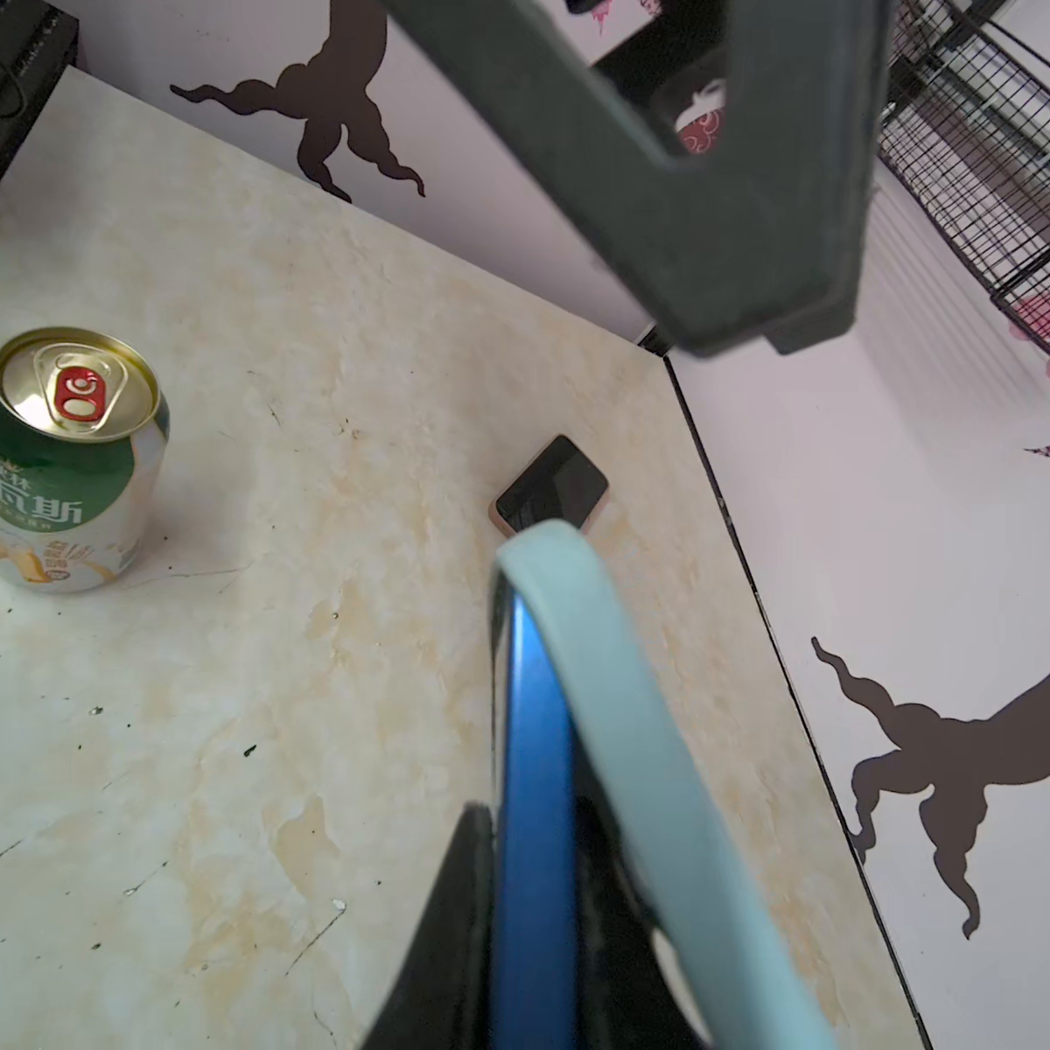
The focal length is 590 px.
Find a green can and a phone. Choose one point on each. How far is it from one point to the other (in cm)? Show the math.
Green can: pixel (64, 399), depth ≈ 22.7 cm
Phone: pixel (560, 486), depth ≈ 55.3 cm
Difference in the image plane ≈ 20.9 cm
Depth difference = 55.3 − 22.7 = 32.6 cm
Total distance = √(difference in the image plane² + depth difference²) = √(20.9² + 32.6²) = 38.7 cm
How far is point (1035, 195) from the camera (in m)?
0.523
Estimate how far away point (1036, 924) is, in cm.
46.6
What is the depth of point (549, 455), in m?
0.567
